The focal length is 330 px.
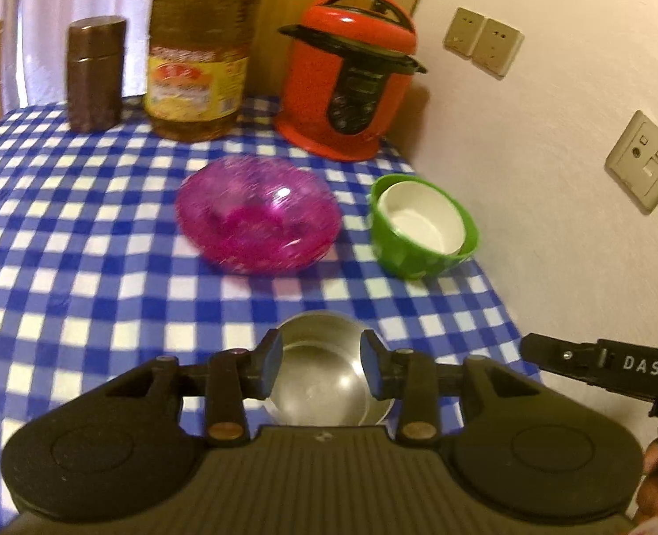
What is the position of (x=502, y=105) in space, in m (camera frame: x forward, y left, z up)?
(0.407, -0.267, 0.243)

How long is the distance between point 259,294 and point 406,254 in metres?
0.162

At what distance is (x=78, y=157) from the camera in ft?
1.240

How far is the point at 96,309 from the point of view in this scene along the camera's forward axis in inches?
10.28

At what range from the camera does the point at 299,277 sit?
36.4 cm

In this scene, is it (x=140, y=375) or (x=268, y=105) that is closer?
(x=140, y=375)

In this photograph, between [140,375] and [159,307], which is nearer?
[140,375]

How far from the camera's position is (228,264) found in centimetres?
30.3

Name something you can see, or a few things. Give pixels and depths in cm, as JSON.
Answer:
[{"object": "pink bowl", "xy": [259, 212], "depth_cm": 39.8}, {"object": "steel bowl", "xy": [326, 374], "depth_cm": 29.1}, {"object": "green bowl", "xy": [403, 255], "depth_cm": 36.0}, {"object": "white bowl", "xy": [423, 217], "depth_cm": 44.9}]

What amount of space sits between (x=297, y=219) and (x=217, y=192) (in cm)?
10.4

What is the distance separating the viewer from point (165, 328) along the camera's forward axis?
276 millimetres

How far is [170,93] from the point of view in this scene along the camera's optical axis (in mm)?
394

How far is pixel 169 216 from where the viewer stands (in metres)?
0.362

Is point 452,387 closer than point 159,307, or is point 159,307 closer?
point 452,387

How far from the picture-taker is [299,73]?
45.3 cm

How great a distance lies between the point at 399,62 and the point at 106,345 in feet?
1.737

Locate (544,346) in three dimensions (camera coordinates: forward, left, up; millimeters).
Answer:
(175, -138, -52)

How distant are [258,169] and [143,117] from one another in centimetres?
30.2
